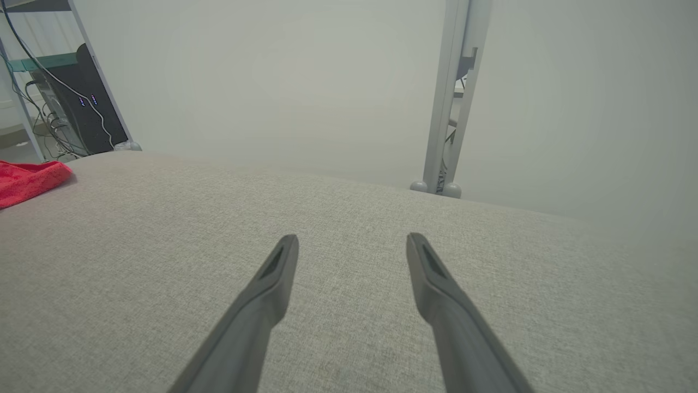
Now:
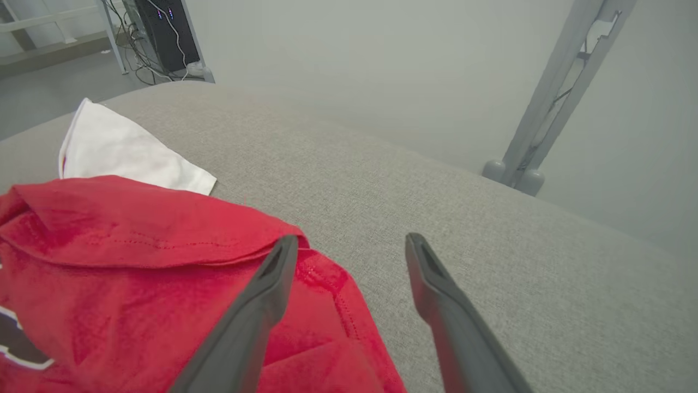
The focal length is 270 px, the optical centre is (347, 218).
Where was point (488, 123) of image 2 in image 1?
[403, 152]
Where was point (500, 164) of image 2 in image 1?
[422, 183]
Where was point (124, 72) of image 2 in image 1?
[44, 161]
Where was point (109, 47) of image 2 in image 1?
[26, 139]
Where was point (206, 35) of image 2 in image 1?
[132, 112]
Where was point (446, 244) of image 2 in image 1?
[370, 238]
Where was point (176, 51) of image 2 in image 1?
[101, 133]
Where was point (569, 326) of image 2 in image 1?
[481, 278]
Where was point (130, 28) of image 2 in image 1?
[49, 118]
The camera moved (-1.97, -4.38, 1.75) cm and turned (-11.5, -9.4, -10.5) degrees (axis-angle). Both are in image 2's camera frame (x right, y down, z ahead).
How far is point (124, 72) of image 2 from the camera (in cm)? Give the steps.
Same point in image 1: (44, 161)
Lens distortion: too large to triangulate
Depth by eye ≈ 162.6 cm
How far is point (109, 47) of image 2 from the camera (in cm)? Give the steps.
Same point in image 1: (26, 139)
Lens distortion: too large to triangulate
Depth by eye ≈ 207.4 cm
